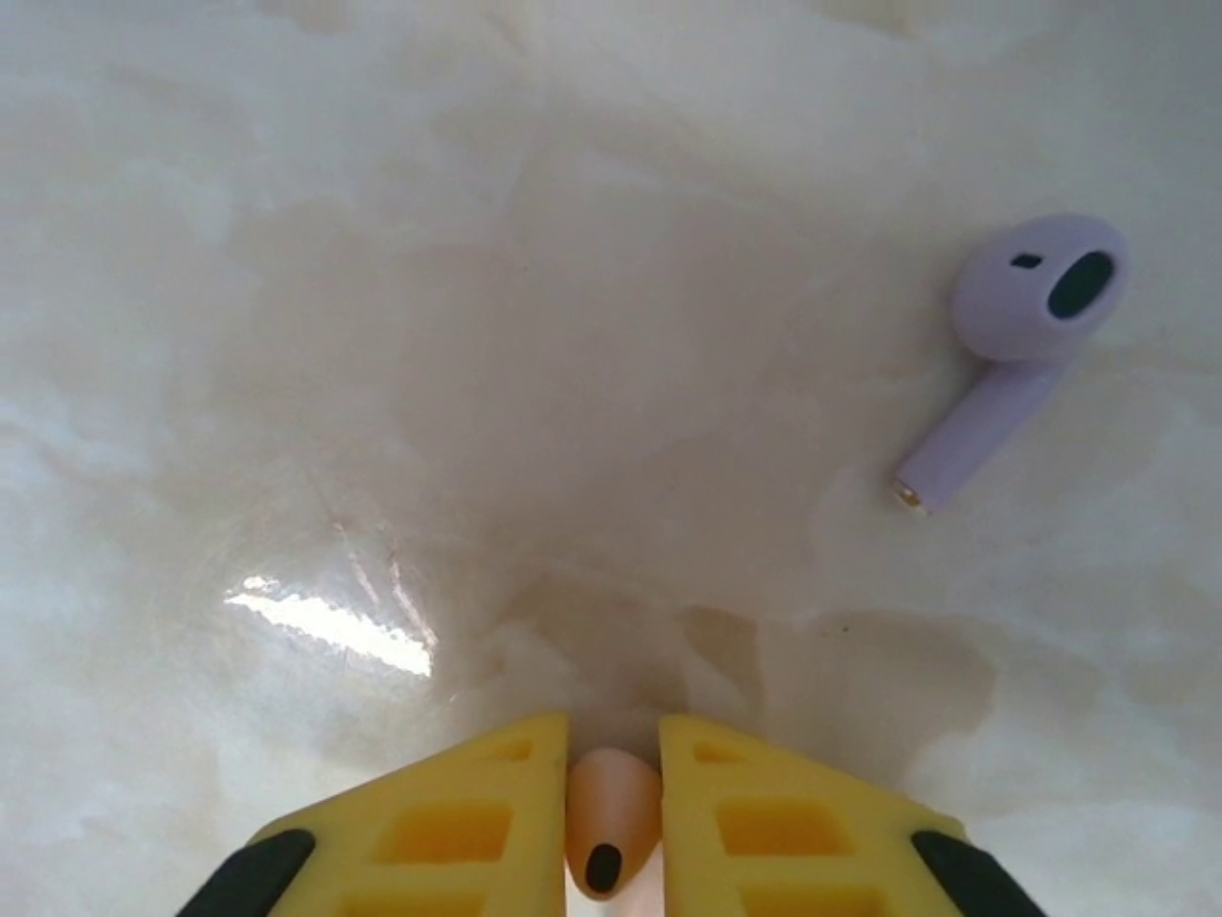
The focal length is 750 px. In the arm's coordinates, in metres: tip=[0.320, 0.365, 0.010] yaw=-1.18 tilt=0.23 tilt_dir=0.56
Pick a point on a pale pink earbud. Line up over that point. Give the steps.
Pale pink earbud: at (611, 828)
Where the gripper would land: (616, 750)
Gap right in the image ≈ 0.000 m
Gap up in the image ≈ -0.003 m
Image right, in the arm's axes = (cos(yaw), sin(yaw)) = (cos(-1.18), sin(-1.18)) = (0.381, -0.925)
Image up, in the arm's axes = (-sin(yaw), cos(yaw)) = (0.925, 0.381)
Move = gap right × image right + gap up × image up = 0.000 × (0.381, -0.925) + (-0.003) × (0.925, 0.381) = (-0.003, -0.001) m
Target = tip + move = (0.320, 0.365) + (-0.003, -0.001) = (0.317, 0.364) m
Distance to move = √((-0.003)² + (-0.001)²) = 0.003 m
Lined up before the move (within 0.02 m)? 0.003 < 0.02, so yes
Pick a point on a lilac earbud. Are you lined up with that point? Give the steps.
Lilac earbud: at (1022, 325)
Where the gripper would land: (616, 750)
Gap right in the image ≈ 0.039 m
Gap up in the image ≈ 0.052 m
Image right, in the arm's axes = (cos(yaw), sin(yaw)) = (cos(-1.18), sin(-1.18)) = (0.381, -0.925)
Image up, in the arm's axes = (-sin(yaw), cos(yaw)) = (0.925, 0.381)
Move = gap right × image right + gap up × image up = 0.039 × (0.381, -0.925) + 0.052 × (0.925, 0.381) = (0.063, -0.016) m
Target = tip + move = (0.320, 0.365) + (0.063, -0.016) = (0.383, 0.349) m
Distance to move = √(0.063² + (-0.016)²) = 0.065 m
Lined up (within 0.02 m)? 0.065 ≥ 0.02, so no
